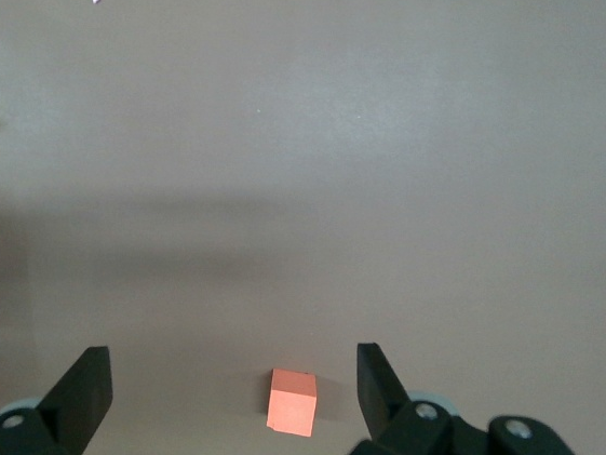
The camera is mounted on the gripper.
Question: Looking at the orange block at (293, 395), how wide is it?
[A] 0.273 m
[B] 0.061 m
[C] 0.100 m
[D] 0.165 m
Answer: [B]

